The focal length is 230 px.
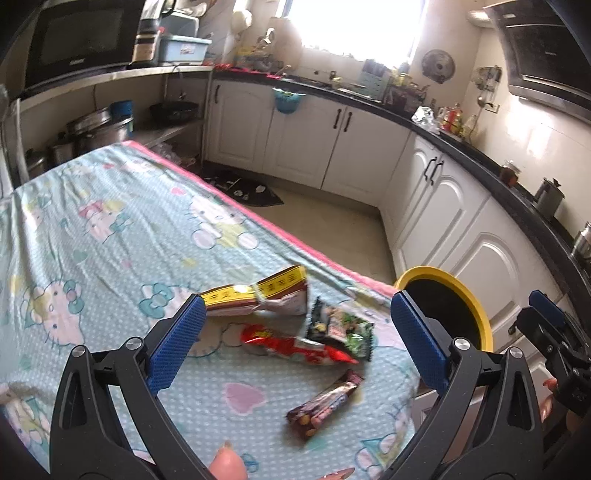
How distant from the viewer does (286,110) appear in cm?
115.5

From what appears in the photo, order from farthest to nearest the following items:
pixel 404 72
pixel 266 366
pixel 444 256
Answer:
pixel 404 72 > pixel 444 256 > pixel 266 366

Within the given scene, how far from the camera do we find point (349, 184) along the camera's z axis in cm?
144.0

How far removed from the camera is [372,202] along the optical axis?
4.861 ft

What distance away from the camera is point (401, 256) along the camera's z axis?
101.8 cm

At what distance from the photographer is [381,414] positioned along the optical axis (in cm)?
15.5

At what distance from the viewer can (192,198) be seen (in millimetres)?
327

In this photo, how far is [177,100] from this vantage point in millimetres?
1182

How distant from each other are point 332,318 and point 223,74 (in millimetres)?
1437

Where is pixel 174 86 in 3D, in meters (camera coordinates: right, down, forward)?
(-0.809, -0.995, 1.122)

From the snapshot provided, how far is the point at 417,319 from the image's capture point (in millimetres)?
81

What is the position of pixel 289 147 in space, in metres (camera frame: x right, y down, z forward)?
(-0.033, -0.542, 1.347)

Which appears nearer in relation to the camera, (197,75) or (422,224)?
(422,224)

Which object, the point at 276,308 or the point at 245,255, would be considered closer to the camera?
the point at 276,308

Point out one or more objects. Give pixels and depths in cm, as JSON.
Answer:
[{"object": "cartoon-print cloth", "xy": [111, 236], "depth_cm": 22.8}, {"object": "brown snack bar", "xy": [325, 403], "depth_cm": 15.5}, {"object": "red wrapper", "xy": [296, 345], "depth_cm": 19.2}]

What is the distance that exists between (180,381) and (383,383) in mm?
195

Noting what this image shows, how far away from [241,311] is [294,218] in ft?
3.876

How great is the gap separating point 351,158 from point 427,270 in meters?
1.058
